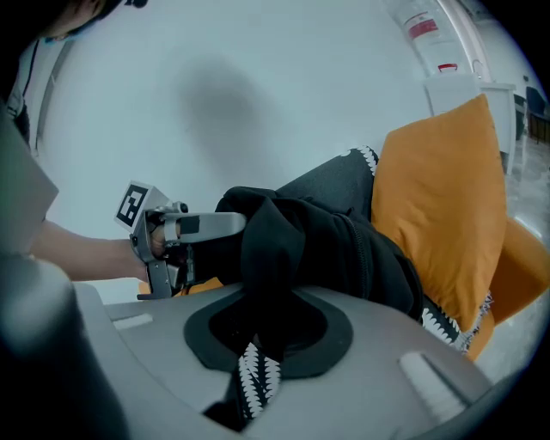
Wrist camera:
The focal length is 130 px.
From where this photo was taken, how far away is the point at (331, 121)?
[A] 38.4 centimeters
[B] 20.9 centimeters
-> [A]
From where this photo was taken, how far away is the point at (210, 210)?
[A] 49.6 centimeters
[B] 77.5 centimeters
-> [A]
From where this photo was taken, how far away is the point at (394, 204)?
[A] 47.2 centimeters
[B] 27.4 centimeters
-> [B]
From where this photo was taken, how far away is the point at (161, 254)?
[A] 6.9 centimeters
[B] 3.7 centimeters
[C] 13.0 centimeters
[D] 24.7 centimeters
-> [C]
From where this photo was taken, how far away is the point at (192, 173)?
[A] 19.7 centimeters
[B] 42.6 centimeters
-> [B]
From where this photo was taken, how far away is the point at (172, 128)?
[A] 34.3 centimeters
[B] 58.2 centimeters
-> [A]
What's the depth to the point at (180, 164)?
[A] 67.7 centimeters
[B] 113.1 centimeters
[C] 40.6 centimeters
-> [C]
